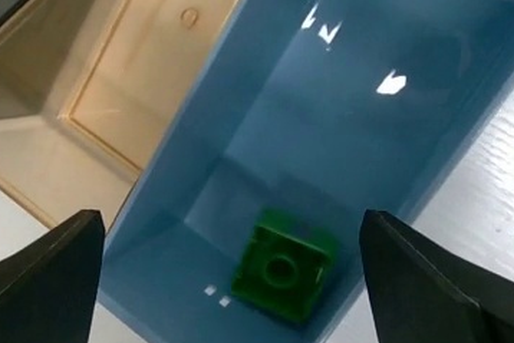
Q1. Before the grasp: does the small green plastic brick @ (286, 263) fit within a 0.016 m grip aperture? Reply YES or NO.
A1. NO

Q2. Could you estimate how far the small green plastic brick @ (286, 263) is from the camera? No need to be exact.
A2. 0.21 m

